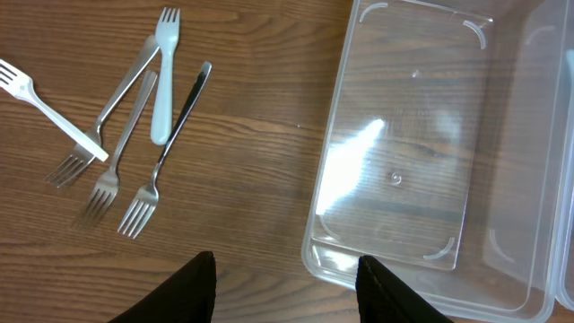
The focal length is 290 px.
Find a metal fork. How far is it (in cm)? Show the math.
Location: (106, 187)
Opposite edges: (87, 226), (156, 79)
Size in pixels = sqrt((156 - 87)^2 + (226 - 79)^2) = 162 px
Physical size ≈ 17.3 cm
Depth = focal length * physical size / size in pixels = 290 * 17.3 / 162 = 31.0 cm
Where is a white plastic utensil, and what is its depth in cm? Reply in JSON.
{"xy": [16, 83], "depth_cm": 31.4}
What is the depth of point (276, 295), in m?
0.298
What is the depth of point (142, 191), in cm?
30.8
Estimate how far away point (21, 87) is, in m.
0.314
